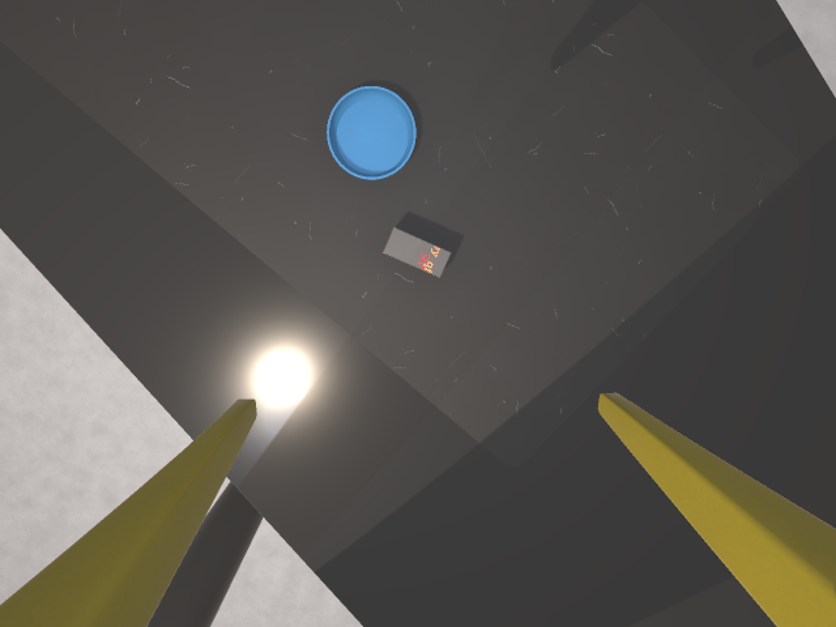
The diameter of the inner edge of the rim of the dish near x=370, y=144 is 3.0 inches.
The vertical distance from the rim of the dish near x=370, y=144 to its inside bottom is 0.5 inches.
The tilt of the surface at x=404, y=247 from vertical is 90 degrees.
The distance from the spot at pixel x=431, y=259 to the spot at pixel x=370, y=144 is 4.8 inches.
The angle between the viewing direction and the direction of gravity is 9 degrees.
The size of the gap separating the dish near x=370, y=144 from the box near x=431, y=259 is 1.8 inches.
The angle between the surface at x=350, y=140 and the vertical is 90 degrees.
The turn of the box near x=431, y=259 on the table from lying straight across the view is 24 degrees.
